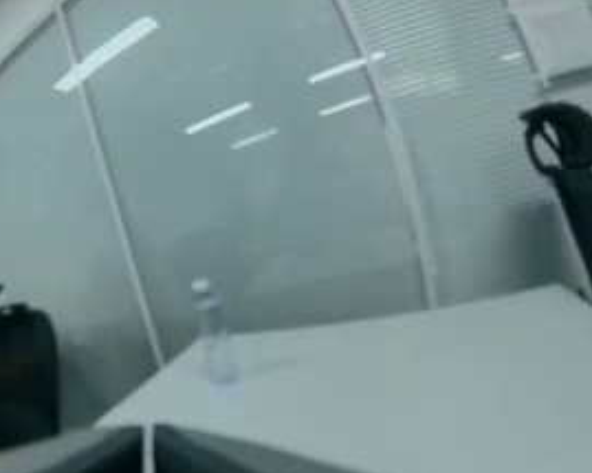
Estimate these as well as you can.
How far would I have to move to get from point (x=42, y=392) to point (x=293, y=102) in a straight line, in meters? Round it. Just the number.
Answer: 1.15
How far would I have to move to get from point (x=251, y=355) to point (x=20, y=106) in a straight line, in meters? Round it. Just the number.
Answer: 1.71
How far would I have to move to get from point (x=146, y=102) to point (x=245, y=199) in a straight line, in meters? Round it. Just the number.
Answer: 0.57
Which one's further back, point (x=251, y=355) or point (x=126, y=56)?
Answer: point (x=126, y=56)
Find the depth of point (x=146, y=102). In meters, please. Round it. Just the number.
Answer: 1.19
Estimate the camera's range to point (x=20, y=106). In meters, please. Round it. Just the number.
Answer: 1.28
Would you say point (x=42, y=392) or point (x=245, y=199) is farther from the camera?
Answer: point (x=245, y=199)
